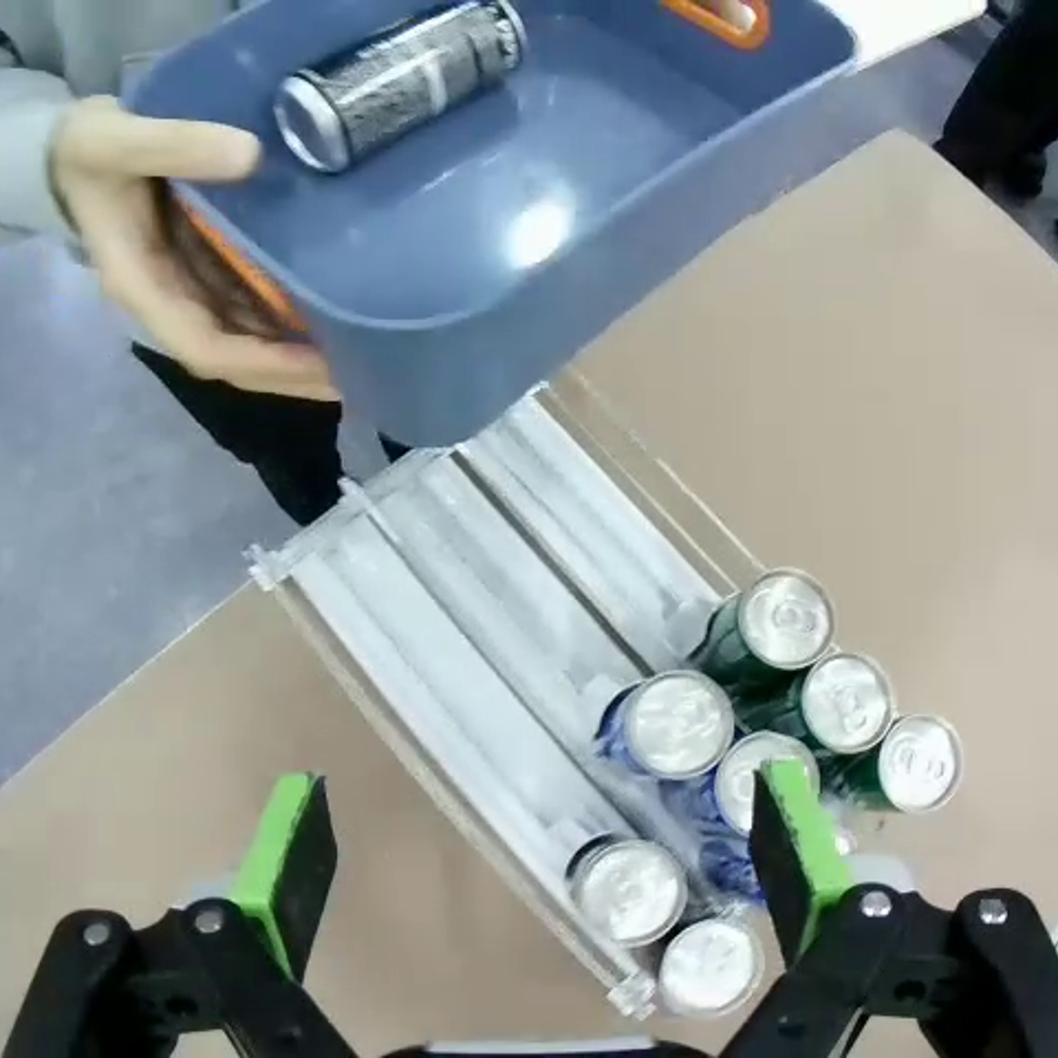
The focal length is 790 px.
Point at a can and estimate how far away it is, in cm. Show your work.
Pixel: (668, 726)
Opposite edges: (643, 775), (695, 672)
Apparent size = sqrt((695 - 643)^2 + (775 - 672)^2) = 115 px
Actual size ≈ 5.5 cm
Depth = focal length * actual size / apparent size = 790 * 5.5 / 115 = 37.8 cm
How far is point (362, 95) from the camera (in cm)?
30.0
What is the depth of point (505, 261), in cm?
33.5
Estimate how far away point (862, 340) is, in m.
0.611
